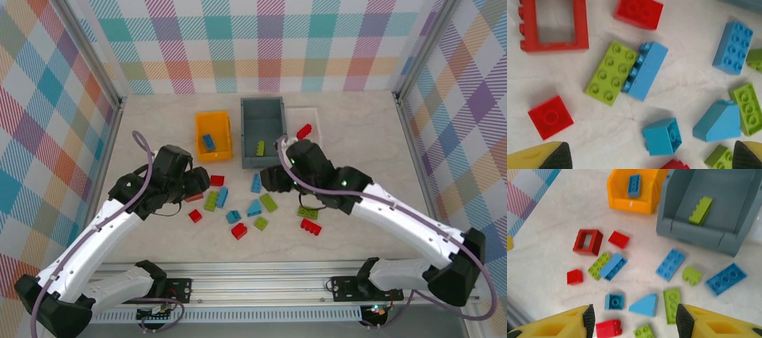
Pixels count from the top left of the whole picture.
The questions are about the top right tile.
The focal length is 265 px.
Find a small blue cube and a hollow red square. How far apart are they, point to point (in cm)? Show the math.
Small blue cube: pixel (662, 136), depth ≈ 28.1 cm
Hollow red square: pixel (552, 17), depth ≈ 27.7 cm
Offset across the image ≈ 17.1 cm
Depth offset = 28.1 - 27.7 = 0.4 cm
Distance = √(offset across the image² + depth offset²) = √(17.1² + 0.4²) = 17.1 cm
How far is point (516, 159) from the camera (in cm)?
7.4
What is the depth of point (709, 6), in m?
0.347
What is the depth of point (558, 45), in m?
0.248
